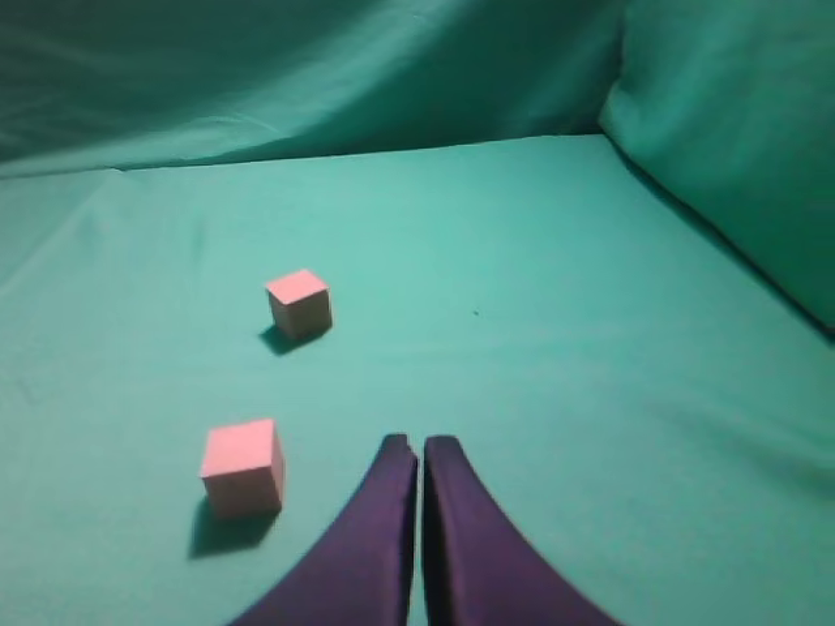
Prompt: Please work out how wide one of the blocks is. Reply in plain English.
Response: About 38mm across.

Prompt: How far off is the blocks from whoever took this picture? Reply in plain English.
Response: Roughly 399mm from the viewpoint.

